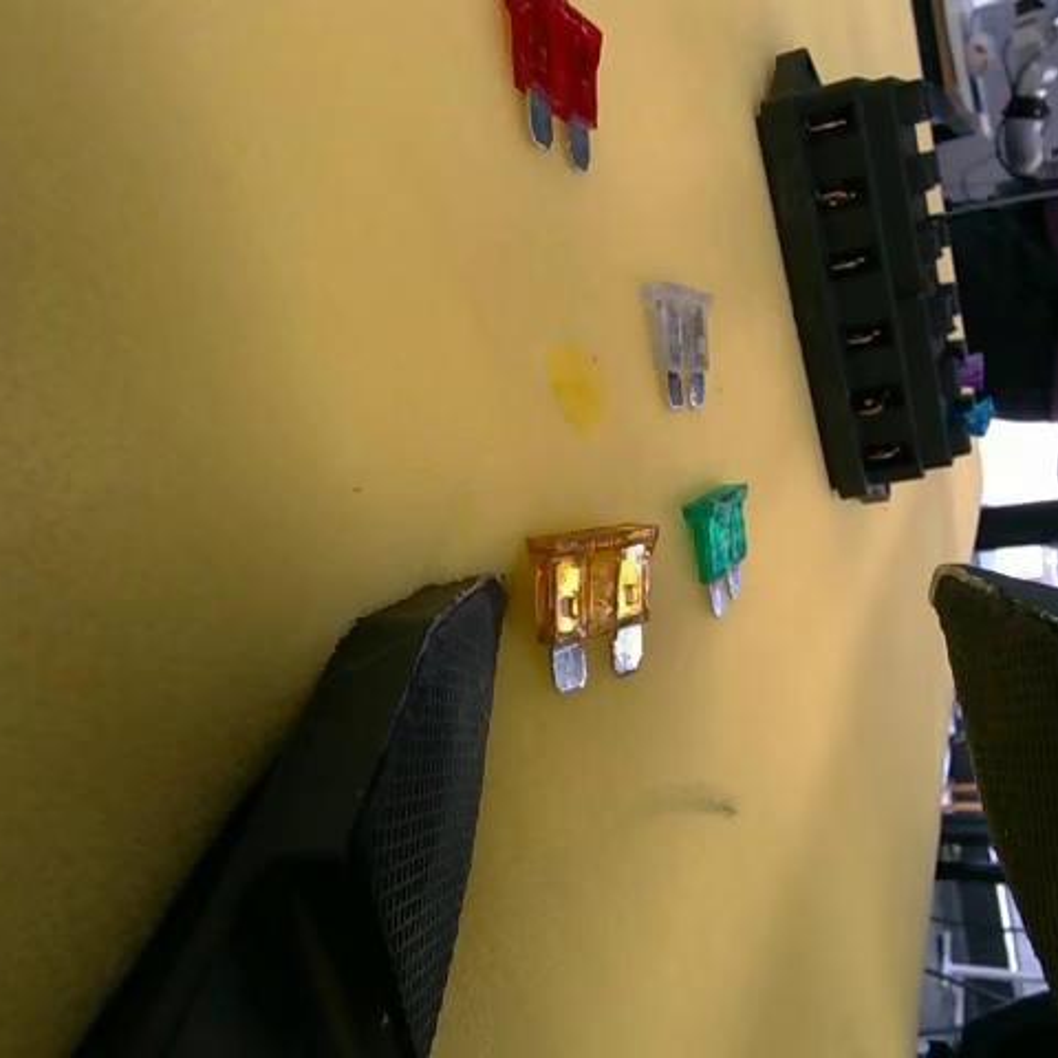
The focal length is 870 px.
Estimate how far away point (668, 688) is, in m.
0.129
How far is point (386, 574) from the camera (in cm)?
8.4
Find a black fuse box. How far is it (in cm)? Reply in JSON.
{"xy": [847, 170], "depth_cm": 19.8}
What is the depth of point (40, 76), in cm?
5.9
